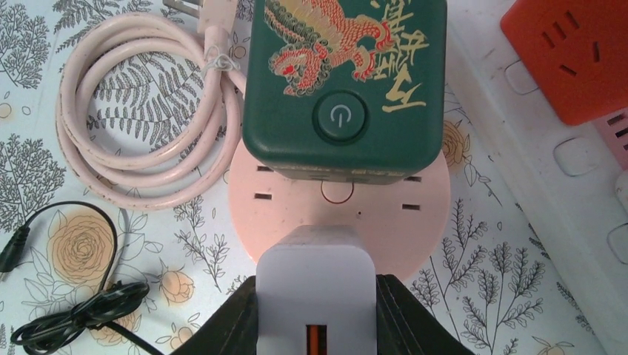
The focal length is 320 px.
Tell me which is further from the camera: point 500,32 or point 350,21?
point 500,32

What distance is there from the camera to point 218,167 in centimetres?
17.1

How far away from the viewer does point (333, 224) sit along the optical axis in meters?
0.14

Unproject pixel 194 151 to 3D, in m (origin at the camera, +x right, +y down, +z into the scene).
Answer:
(-0.065, -0.015, 0.169)

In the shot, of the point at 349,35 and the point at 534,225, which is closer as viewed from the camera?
the point at 349,35

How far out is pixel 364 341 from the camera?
0.08 meters

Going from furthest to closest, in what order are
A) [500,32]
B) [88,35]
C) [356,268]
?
[88,35]
[500,32]
[356,268]

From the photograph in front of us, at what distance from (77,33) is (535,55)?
0.25m

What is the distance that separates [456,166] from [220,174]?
128 mm

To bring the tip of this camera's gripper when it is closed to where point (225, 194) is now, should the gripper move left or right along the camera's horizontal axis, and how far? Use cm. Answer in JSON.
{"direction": "left", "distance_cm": 5.1}

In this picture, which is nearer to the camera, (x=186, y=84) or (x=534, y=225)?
(x=534, y=225)

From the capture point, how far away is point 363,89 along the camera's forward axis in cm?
8.6

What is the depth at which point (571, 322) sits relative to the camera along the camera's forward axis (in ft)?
0.52

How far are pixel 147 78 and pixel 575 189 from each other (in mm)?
226

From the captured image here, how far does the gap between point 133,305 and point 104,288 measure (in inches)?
0.99

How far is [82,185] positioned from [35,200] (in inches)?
1.11

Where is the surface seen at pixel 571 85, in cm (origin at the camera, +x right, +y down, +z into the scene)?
(10.2, -3.8, 12.6)

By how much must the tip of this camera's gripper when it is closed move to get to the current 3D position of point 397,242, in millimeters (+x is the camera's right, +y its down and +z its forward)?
(34, -7, 44)

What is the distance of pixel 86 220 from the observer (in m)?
0.18

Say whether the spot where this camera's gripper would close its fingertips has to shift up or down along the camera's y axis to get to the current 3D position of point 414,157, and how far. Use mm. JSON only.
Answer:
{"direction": "up", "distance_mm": 40}

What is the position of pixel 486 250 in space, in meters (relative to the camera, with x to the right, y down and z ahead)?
(0.089, 0.036, 0.164)

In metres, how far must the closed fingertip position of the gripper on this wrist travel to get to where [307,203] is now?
0.05

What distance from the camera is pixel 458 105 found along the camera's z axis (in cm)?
17.3

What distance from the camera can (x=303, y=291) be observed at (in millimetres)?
80

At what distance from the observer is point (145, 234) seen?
0.572 feet

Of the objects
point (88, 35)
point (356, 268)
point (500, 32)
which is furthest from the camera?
point (88, 35)

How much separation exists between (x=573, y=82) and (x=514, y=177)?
4.9 cm
